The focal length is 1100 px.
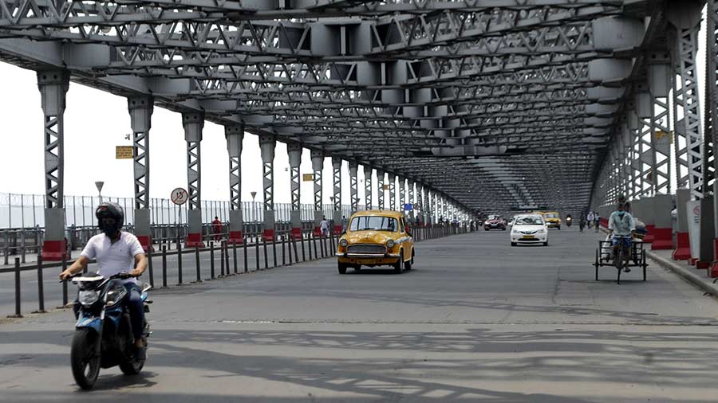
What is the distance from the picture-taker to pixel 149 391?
31.9 feet

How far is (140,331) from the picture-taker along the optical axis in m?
10.4

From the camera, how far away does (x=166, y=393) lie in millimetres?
9617

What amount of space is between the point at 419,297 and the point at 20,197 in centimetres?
3904

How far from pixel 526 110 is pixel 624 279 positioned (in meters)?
33.0

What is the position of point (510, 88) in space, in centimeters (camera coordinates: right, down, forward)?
(725, -538, 5238)

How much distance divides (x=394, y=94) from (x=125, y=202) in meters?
23.2

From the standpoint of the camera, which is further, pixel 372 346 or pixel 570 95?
pixel 570 95

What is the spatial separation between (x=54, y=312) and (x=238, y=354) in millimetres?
7472

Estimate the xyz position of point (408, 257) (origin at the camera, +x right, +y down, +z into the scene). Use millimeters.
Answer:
(1485, 1675, 32719)

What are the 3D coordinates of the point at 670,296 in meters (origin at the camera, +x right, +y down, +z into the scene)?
(5.84, 1.79, 20.61)

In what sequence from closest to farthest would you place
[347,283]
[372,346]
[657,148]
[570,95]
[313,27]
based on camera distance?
[372,346] < [347,283] < [313,27] < [657,148] < [570,95]

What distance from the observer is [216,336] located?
1434cm

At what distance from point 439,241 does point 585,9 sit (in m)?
41.2

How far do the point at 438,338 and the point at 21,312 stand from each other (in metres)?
8.64

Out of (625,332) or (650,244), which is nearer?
(625,332)

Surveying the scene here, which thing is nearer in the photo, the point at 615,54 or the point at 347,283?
the point at 347,283

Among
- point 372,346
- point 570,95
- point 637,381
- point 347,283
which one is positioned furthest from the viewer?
point 570,95

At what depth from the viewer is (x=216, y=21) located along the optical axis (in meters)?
30.5

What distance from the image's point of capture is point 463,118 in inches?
2566

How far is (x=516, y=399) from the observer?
8992mm

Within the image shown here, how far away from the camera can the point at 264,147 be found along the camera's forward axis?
238 ft

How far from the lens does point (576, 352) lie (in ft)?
39.8
